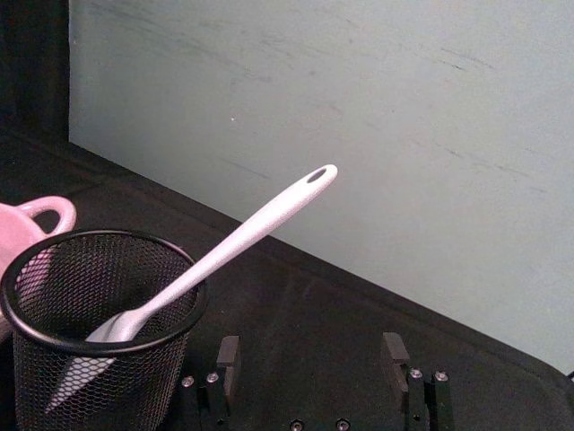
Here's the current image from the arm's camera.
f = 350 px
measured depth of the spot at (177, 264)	23.2 cm.
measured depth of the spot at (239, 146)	75.3 cm.
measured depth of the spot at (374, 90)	63.5 cm.
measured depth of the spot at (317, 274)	40.5 cm.
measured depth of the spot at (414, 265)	73.4 cm.
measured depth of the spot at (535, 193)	62.1 cm.
